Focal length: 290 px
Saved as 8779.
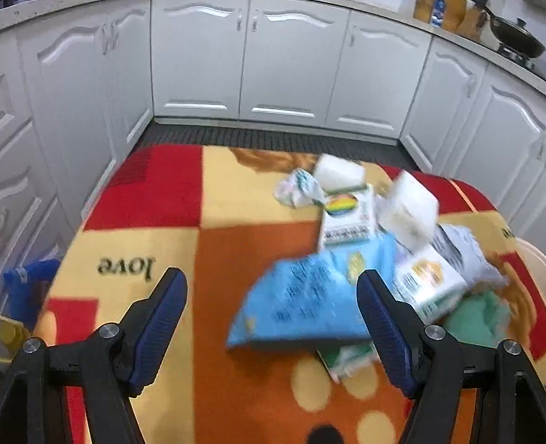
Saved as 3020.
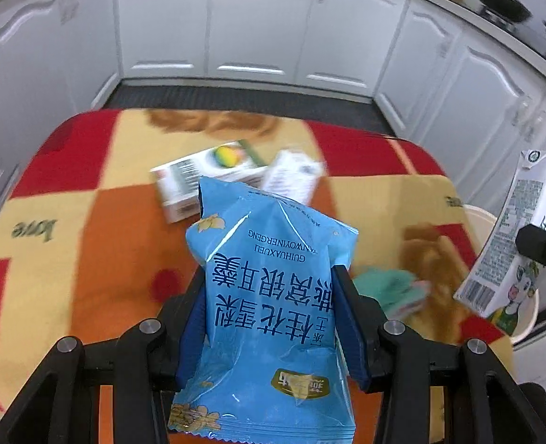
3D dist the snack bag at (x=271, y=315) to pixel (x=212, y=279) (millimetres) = 25
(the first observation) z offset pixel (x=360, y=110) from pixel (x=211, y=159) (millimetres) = 1058
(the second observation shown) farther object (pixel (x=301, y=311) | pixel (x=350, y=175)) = pixel (x=350, y=175)
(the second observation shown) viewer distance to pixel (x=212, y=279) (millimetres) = 104
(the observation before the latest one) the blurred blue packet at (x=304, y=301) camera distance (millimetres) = 181
